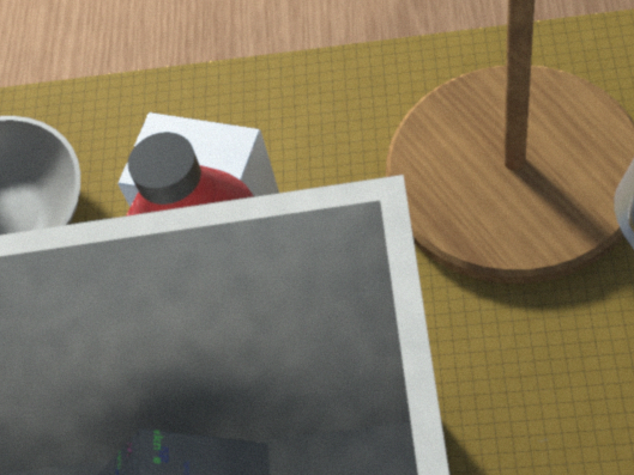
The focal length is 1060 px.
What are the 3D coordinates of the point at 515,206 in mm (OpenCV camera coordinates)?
(115, -18, 617)

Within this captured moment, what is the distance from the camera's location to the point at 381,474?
1.824 ft

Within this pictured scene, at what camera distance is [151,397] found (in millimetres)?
515

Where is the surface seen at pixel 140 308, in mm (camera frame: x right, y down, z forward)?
(-73, 29, 438)

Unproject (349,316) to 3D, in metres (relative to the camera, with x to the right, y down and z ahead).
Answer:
(0.014, 0.034, 0.460)

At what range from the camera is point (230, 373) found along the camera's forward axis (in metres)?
0.500

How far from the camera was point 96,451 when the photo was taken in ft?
1.866

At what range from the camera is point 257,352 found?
48.2cm

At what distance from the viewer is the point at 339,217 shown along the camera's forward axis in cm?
39.3

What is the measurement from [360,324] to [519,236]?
173 millimetres

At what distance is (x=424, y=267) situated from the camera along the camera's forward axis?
62.1cm

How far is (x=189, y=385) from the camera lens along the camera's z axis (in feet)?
1.664

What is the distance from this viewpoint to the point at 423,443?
336mm

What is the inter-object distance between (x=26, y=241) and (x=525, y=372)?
295mm
